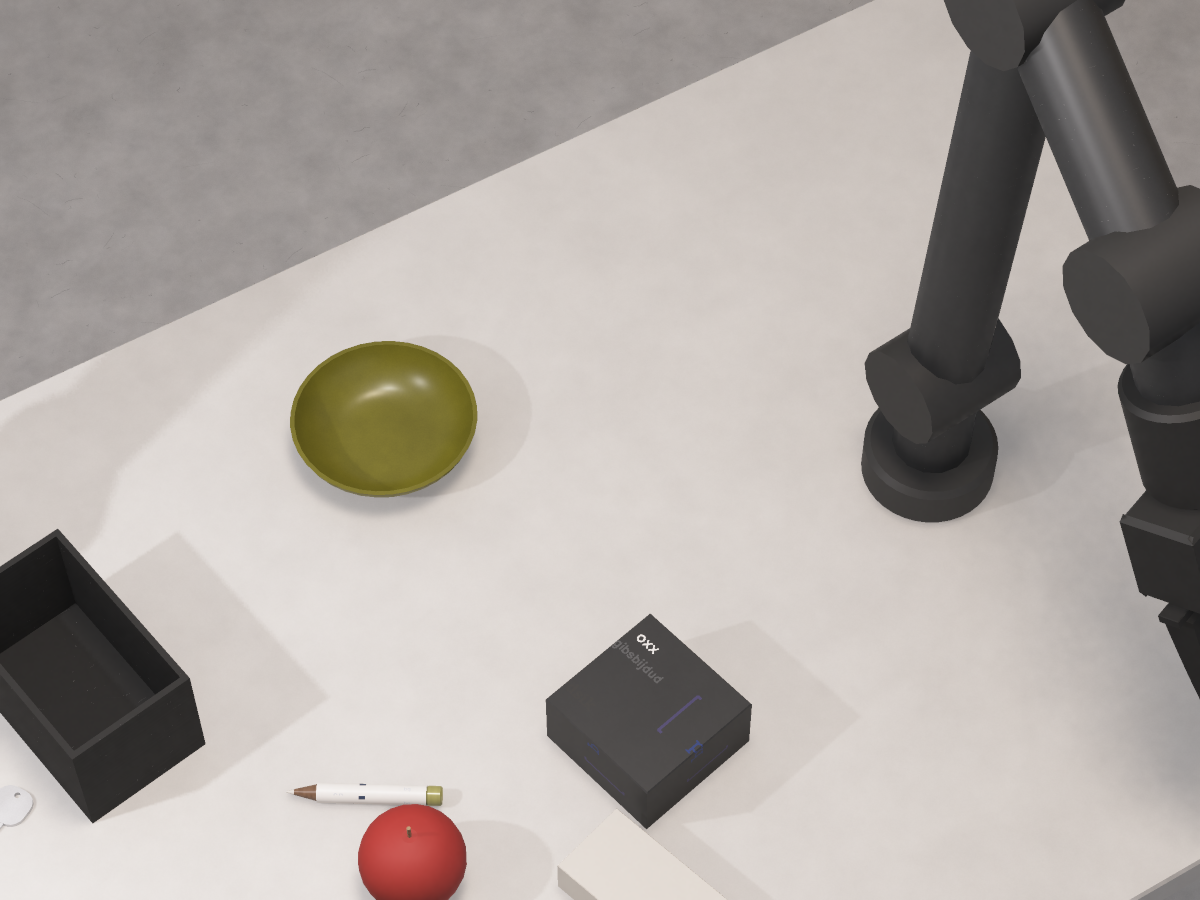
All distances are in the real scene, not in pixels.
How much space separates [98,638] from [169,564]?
0.071 metres

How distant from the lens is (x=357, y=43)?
3307mm

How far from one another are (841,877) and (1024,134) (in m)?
0.480

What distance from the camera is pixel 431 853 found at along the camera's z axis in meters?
1.764

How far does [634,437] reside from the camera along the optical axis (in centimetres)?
200.1

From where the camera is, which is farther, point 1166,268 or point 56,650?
point 56,650

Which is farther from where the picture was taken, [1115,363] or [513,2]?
[513,2]

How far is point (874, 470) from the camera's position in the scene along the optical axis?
6.391 feet

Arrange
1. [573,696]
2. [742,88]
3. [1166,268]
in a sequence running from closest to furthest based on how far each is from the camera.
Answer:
1. [1166,268]
2. [573,696]
3. [742,88]

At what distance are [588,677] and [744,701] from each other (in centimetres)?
9.8

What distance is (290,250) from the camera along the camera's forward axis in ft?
10.314

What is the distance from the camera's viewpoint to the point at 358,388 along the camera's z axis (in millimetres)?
2014

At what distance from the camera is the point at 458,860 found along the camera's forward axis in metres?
1.776

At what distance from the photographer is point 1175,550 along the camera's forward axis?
1614 millimetres

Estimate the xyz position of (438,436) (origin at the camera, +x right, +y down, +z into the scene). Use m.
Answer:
(-0.109, -0.009, 1.997)

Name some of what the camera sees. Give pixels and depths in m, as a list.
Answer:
- bowl [383, 418]: 2.006 m
- marker [371, 794]: 1.838 m

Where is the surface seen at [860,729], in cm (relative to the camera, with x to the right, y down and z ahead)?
(16.5, 17.7, 187.5)

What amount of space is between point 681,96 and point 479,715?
1.754 feet
